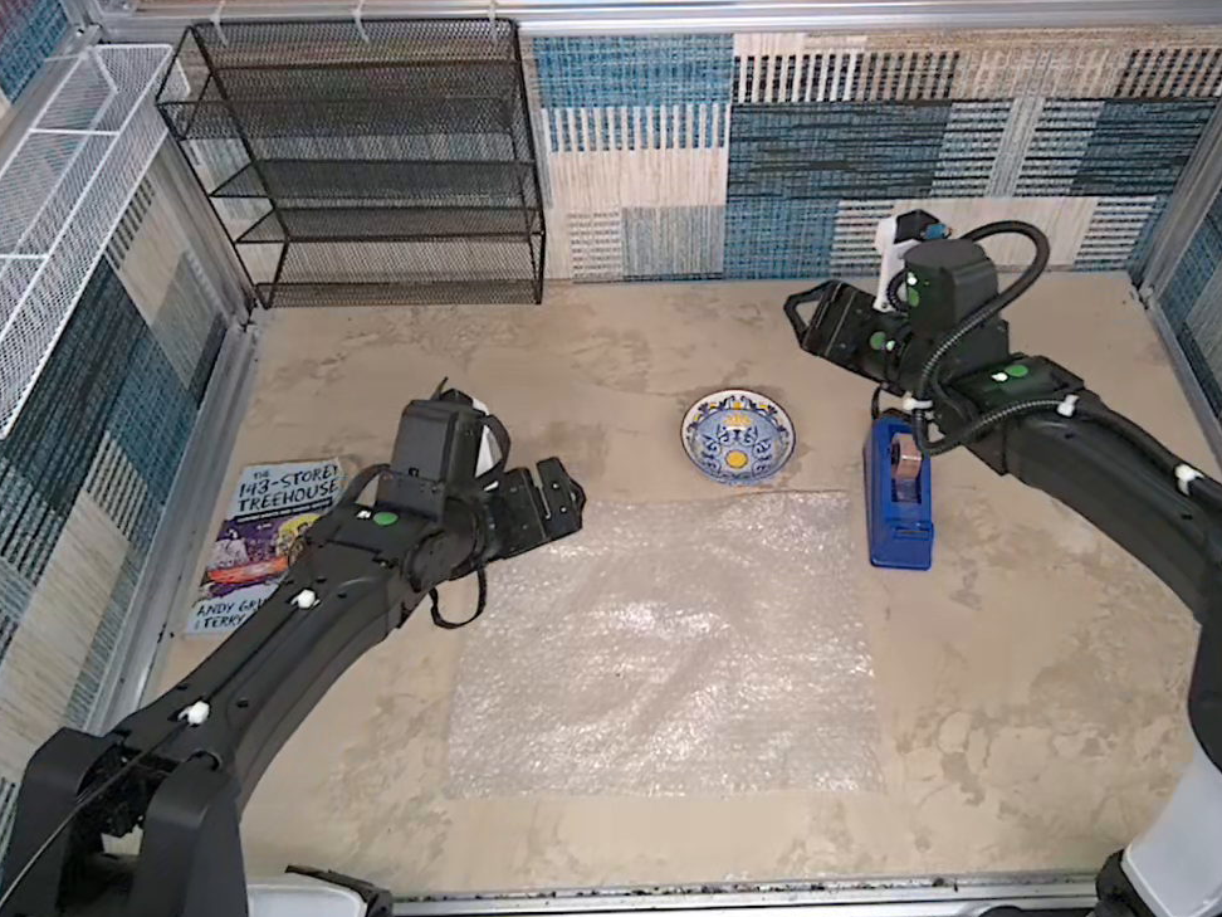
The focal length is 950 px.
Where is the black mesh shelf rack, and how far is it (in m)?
(360, 162), 1.134 m
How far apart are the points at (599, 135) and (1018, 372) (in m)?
0.607
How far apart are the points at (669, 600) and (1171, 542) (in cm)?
50.7
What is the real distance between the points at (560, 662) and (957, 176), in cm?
73.7
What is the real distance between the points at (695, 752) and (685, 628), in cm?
11.7
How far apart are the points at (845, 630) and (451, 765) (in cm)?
38.5
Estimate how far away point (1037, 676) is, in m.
0.913
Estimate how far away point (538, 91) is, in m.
1.054
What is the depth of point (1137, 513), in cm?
55.4
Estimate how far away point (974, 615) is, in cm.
94.8
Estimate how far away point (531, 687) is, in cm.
89.5
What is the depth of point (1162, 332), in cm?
124.5
